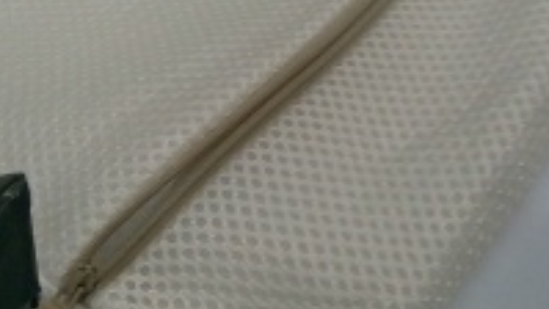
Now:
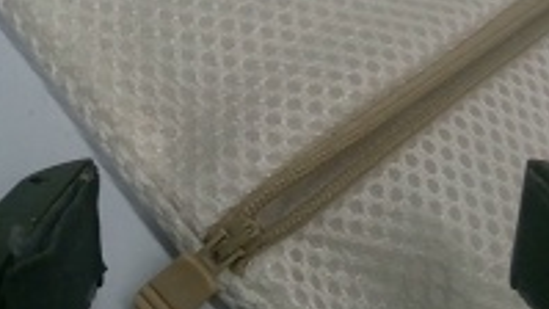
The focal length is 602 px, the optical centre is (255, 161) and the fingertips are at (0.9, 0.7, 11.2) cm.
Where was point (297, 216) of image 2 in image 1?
[128, 254]
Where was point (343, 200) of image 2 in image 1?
[161, 234]
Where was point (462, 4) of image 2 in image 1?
[249, 68]
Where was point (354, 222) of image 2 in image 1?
[171, 250]
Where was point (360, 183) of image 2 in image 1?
[173, 219]
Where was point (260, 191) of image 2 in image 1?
[91, 242]
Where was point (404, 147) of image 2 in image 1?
[206, 185]
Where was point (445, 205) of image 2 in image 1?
[240, 221]
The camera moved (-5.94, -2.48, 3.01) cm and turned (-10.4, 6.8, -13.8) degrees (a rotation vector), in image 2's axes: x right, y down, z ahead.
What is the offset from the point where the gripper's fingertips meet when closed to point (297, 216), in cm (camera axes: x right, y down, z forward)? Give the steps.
In image 1: (128, 254)
Lens distortion: small
Corrected for the turn = (128, 254) rotated by (10.4, -6.8, 13.8) degrees = (47, 104)
Disparity in x = 47 - 297 = -250 px
Pixels from centre = 47 - 255 = -208 px
Depth = (focal length · move right - pixels from centre · move ahead) / disparity = (602 · (-5.94) - (-208) · 3.01) / (-250) = (-3575.88 - (-626.08)) / (-250) = -2949.8 / (-250) = 11.8 cm
Right of the camera = (x - centre x) · depth / focal length = (297 - 255) · 11.8 / 602 = 0.8 cm
Down from the camera = (y - centre y) · depth / focal length = (216 - 161) · 11.8 / 602 = 1.1 cm
From the fingertips = (right, down, depth) - fingertips = (0.8, 1.1, 11.8) - (0.9, 0.7, 11.2) = (-0.1, 0.4, 0.6) cm
Between the fingers? yes
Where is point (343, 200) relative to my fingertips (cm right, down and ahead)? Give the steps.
In image 1: (161, 234)
Lens distortion: small
Corrected for the turn = (161, 234) rotated by (10.4, -6.8, 13.8) degrees = (85, 92)
Disparity in x = 85 - 343 = -258 px
Pixels from centre = 85 - 255 = -170 px
Depth = (focal length · move right - pixels from centre · move ahead) / disparity = (602 · (-5.94) - (-170) · 3.01) / (-258) = (-3575.88 - (-511.7)) / (-258) = -3064.18 / (-258) = 11.9 cm
Right of the camera = (x - centre x) · depth / focal length = (343 - 255) · 11.9 / 602 = 1.7 cm
Down from the camera = (y - centre y) · depth / focal length = (200 - 161) · 11.9 / 602 = 0.8 cm
From the fingertips = (right, down, depth) - fingertips = (1.7, 0.8, 11.9) - (0.9, 0.7, 11.2) = (0.8, 0.1, 0.7) cm
Between the fingers? maybe
